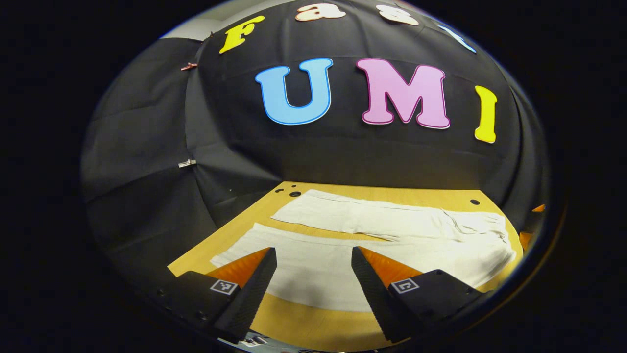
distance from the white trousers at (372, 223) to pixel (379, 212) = 3 inches
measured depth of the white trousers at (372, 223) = 18 inches
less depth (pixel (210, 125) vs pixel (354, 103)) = Pixel (354, 103)
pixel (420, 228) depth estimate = 15 inches
